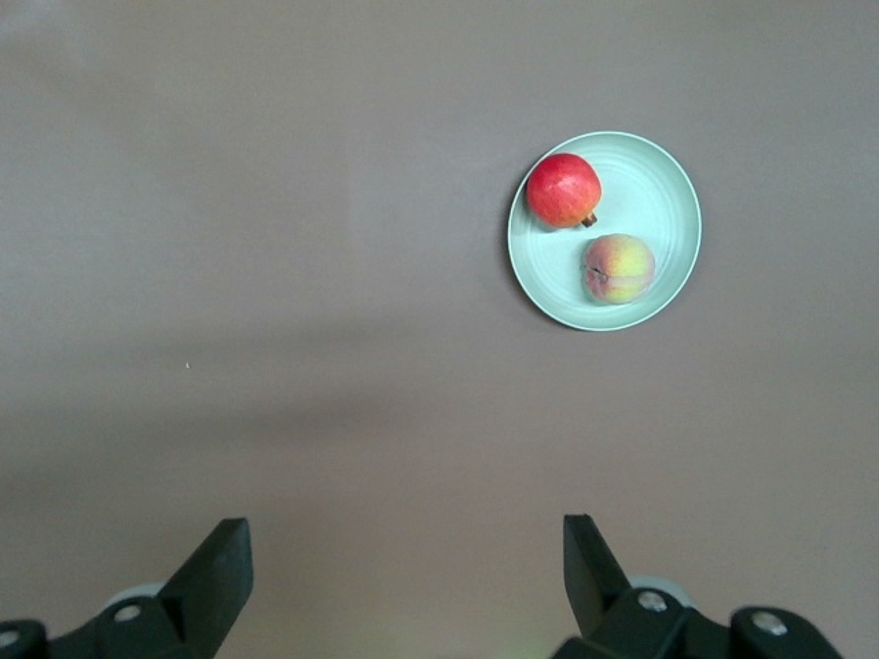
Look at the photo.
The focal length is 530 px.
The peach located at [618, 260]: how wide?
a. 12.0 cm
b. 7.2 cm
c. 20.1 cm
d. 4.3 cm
b. 7.2 cm

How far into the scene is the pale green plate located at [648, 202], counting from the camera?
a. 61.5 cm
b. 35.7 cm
a. 61.5 cm

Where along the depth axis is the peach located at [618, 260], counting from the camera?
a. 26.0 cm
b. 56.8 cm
b. 56.8 cm

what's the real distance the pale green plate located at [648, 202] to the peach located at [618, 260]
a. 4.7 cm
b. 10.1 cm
b. 10.1 cm

